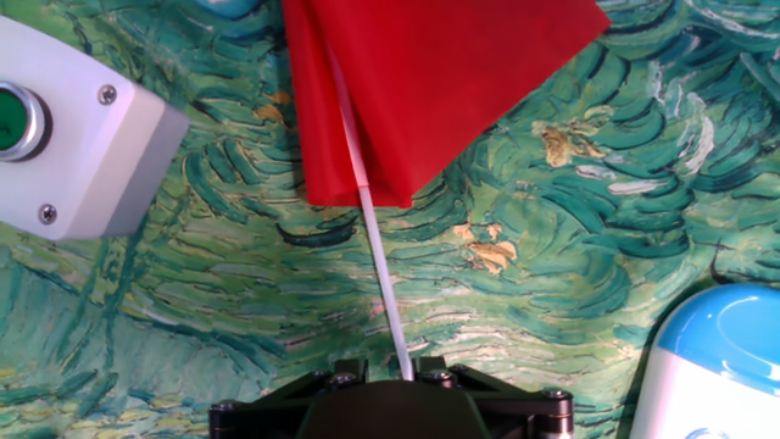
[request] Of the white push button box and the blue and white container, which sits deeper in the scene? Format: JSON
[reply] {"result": "blue and white container"}
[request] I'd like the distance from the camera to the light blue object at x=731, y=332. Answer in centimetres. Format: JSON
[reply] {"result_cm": 28.8}
